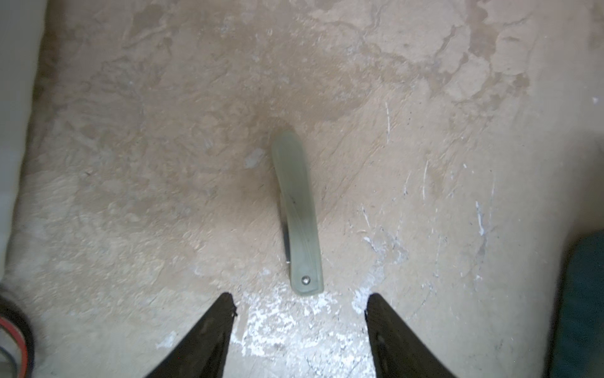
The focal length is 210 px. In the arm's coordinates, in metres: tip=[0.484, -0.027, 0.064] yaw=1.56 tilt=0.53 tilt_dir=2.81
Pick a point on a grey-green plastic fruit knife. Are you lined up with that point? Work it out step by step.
Grey-green plastic fruit knife: pixel (288, 156)
Going straight down, the gripper lands at: (288, 270)
Gap right in the image ≈ 0.000 m
Gap up in the image ≈ 0.071 m
Image right, in the arm's axes = (cos(yaw), sin(yaw)) = (cos(1.56), sin(1.56)) = (0.011, 1.000)
Image up, in the arm's axes = (-sin(yaw), cos(yaw)) = (-1.000, 0.011)
Move = gap right × image right + gap up × image up = 0.000 × (0.011, 1.000) + 0.071 × (-1.000, 0.011) = (-0.071, 0.001) m
Target = tip + move = (0.484, -0.027) + (-0.071, 0.001) = (0.413, -0.026) m
Length of the move = √((-0.071)² + 0.001²) = 0.071 m
Lined up (within 0.02 m)? 0.071 ≥ 0.02, so no
